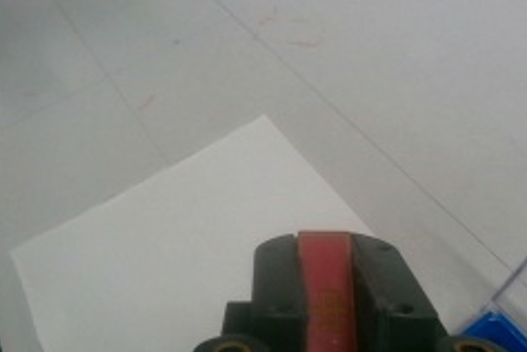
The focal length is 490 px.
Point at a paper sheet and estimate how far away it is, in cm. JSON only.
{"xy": [134, 275], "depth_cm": 22.2}
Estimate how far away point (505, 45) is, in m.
0.273
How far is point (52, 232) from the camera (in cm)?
24.1
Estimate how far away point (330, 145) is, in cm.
24.9
